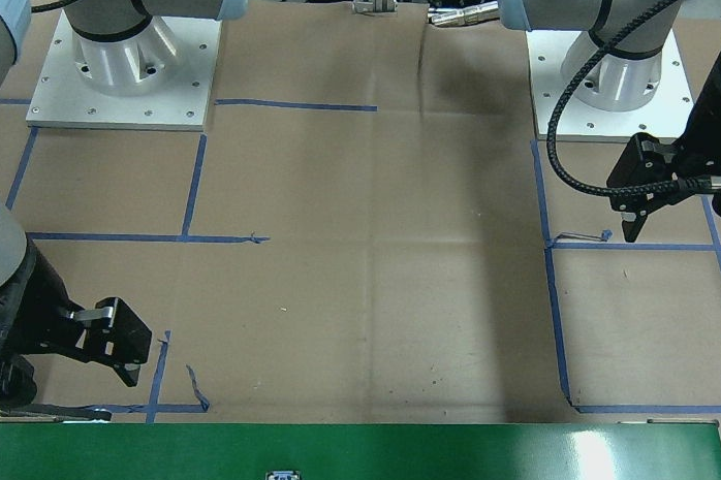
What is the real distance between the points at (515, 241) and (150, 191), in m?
0.508
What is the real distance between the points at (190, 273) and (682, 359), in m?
0.641
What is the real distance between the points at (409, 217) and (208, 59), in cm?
42.5
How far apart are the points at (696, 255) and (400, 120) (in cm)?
47.3
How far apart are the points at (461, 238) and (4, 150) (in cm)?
66.3
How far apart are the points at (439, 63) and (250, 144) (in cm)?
32.6
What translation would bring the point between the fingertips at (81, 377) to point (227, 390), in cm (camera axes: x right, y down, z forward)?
6.0, 4.1, 24.2
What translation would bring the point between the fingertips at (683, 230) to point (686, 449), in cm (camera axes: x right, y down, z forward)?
6.6, 21.8, 17.5
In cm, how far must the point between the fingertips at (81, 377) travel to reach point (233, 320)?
29.7
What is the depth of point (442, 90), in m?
1.116
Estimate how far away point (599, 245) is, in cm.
98.7
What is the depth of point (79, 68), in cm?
105.9
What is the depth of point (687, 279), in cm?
97.1
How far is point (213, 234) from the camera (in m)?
0.969
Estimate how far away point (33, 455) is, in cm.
74.0
